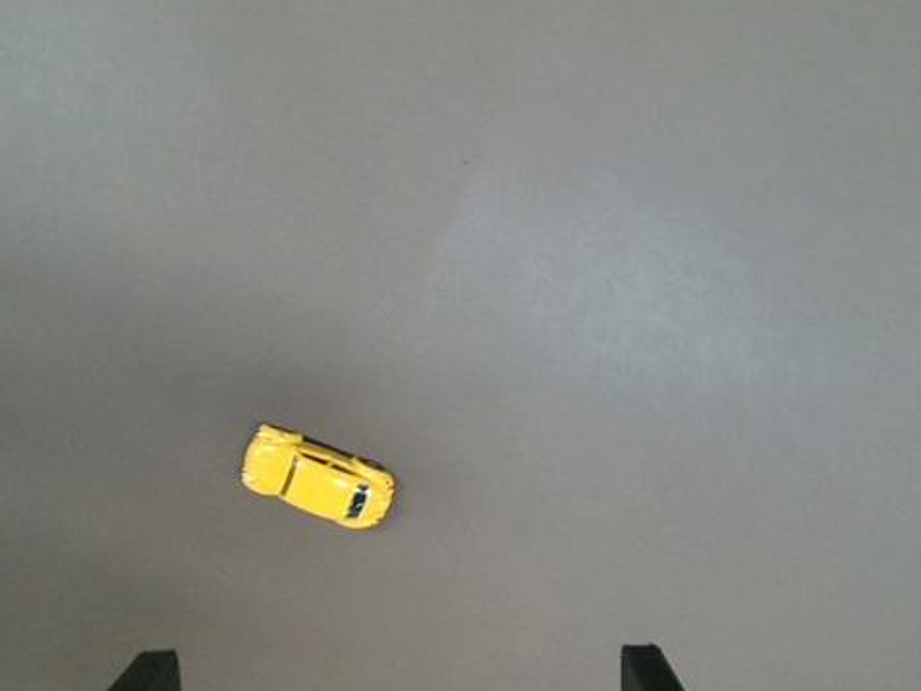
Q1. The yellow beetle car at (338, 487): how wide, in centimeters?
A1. 4.7

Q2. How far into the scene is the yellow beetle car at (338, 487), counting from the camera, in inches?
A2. 19.7

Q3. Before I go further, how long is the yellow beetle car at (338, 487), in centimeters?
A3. 10.4

